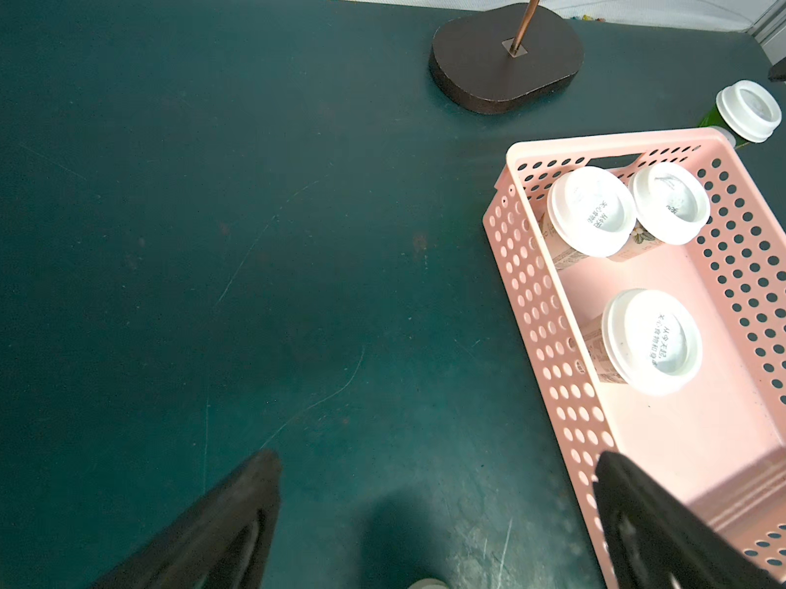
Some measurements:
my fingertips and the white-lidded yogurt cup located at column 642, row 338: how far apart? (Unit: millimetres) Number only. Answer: 200
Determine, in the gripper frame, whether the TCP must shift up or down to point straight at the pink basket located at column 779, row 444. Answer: down
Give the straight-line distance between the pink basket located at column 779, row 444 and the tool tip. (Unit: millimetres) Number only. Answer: 407
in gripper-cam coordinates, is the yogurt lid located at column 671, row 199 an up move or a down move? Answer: up
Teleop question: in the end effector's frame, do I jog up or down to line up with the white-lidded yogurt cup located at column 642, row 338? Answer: down
